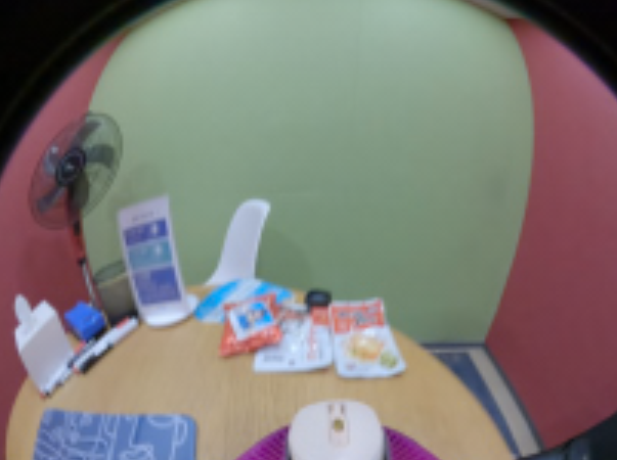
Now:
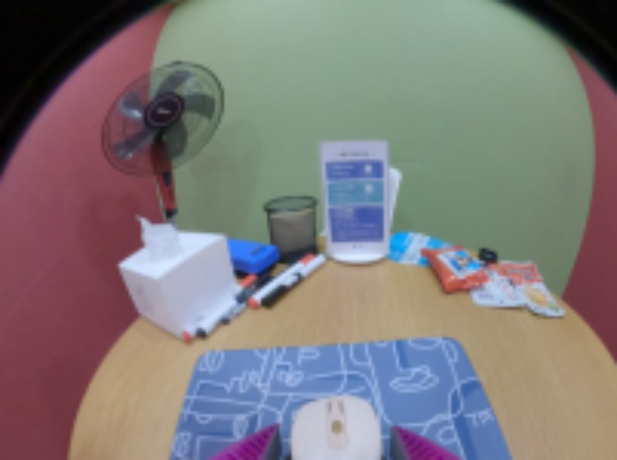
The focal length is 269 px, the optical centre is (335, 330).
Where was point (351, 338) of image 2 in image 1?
[113, 409]
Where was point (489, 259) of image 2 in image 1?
[317, 302]
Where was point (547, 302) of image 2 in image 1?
[382, 353]
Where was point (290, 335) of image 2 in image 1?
[84, 401]
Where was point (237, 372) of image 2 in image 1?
[55, 426]
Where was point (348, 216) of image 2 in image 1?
[147, 279]
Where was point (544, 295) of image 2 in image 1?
[382, 345]
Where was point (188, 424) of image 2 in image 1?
[35, 457]
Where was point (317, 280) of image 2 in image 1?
[125, 346]
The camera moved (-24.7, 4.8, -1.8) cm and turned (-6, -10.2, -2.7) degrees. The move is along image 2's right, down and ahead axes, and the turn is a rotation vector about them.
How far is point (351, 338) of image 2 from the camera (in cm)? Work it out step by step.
Match in image 1: (113, 409)
Lens distortion: too large to triangulate
Depth by eye ~ 30.3 cm
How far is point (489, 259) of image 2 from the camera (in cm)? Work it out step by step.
Match in image 1: (317, 302)
Lens distortion: too large to triangulate
Depth by eye ~ 43.9 cm
